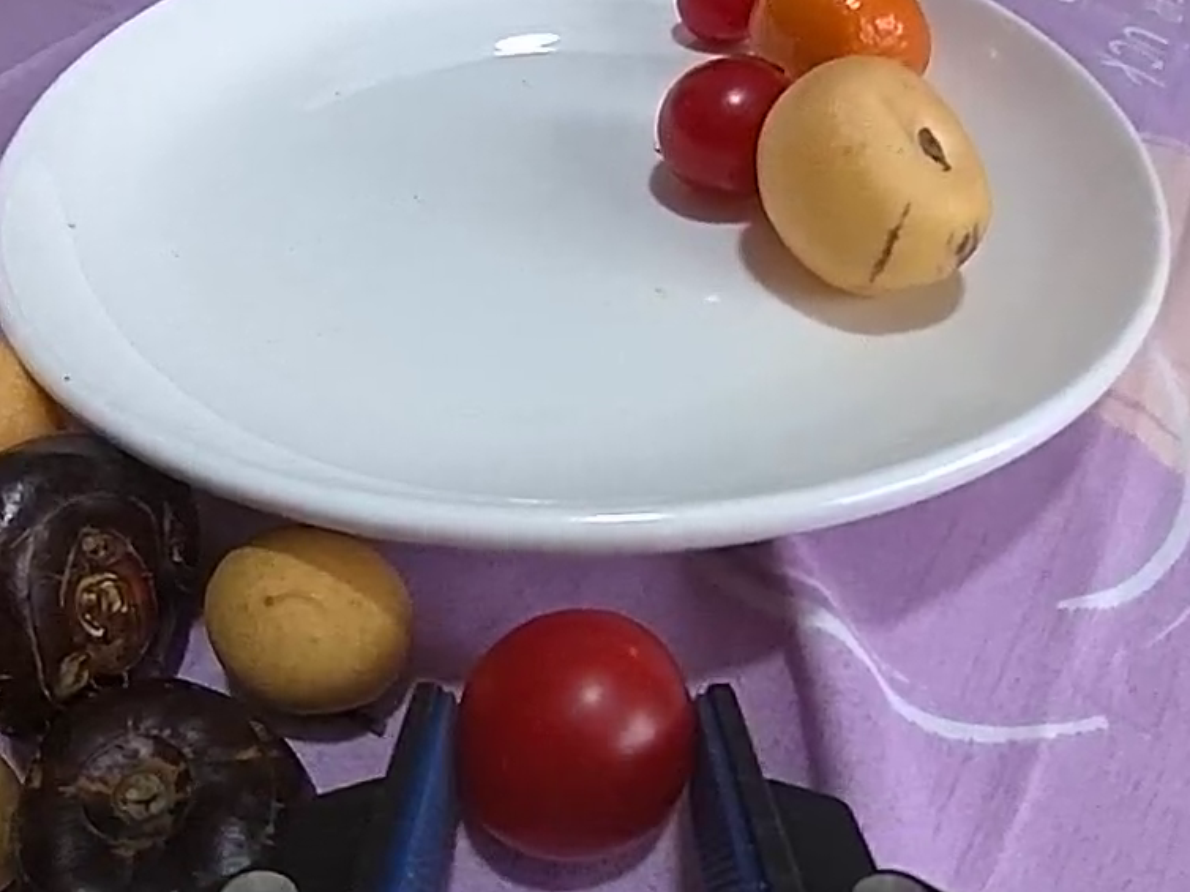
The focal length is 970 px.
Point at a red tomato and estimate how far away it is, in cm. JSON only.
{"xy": [570, 760], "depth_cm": 10.9}
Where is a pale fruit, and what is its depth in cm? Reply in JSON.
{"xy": [868, 168], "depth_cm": 16.2}
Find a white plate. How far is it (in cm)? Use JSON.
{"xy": [343, 239], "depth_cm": 20.5}
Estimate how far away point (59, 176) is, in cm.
18.6
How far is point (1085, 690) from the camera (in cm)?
13.9
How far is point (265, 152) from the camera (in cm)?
23.1
